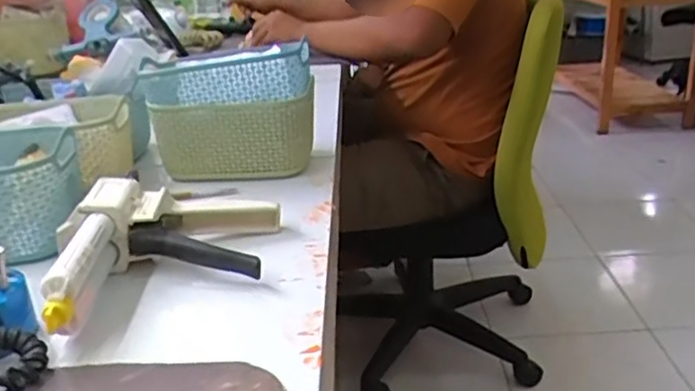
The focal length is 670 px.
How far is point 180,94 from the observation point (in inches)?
25.07

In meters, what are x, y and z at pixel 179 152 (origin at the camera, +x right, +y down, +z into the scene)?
(-0.167, -0.043, 0.660)

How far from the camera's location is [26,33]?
94.7cm

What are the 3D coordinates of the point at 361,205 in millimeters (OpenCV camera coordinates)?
(27, 20, 1284)

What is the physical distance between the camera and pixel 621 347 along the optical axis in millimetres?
1495

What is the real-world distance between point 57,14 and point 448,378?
108.7 centimetres

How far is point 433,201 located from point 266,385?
1014 millimetres

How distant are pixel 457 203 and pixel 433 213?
6.4cm

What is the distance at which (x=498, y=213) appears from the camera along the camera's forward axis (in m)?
1.292

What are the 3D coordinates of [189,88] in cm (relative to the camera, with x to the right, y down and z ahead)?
(-15.1, -10.2, 63.2)

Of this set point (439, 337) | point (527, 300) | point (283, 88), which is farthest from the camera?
point (527, 300)

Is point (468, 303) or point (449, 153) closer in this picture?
point (449, 153)

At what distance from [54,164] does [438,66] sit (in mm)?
884

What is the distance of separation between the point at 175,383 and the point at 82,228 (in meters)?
0.150

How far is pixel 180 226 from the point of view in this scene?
0.541 metres

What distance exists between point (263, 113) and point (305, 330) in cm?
26.9

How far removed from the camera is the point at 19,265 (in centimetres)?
52.2

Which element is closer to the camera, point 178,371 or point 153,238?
point 178,371

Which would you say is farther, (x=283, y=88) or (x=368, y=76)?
(x=368, y=76)

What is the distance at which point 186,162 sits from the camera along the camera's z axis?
666mm

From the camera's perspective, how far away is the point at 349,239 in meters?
1.385

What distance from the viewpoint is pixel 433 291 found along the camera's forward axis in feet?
5.671

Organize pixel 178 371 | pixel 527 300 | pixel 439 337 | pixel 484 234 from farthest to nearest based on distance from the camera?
pixel 527 300, pixel 439 337, pixel 484 234, pixel 178 371
